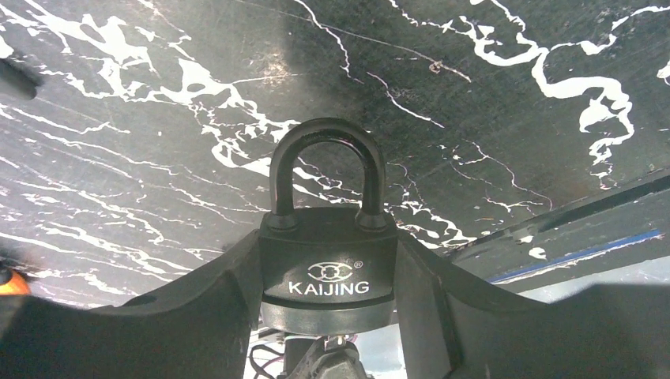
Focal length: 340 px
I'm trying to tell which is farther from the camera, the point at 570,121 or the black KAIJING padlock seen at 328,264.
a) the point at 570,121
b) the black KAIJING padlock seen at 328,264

a) the point at 570,121

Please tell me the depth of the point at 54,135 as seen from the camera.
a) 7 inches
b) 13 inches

a) 7 inches

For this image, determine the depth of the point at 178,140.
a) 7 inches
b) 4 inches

a) 7 inches

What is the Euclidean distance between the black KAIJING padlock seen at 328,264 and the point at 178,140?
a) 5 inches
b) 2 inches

a) 5 inches

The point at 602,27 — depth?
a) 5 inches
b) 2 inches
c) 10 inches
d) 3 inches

a) 5 inches

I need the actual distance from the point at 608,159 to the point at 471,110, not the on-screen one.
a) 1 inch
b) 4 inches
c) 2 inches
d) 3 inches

b) 4 inches

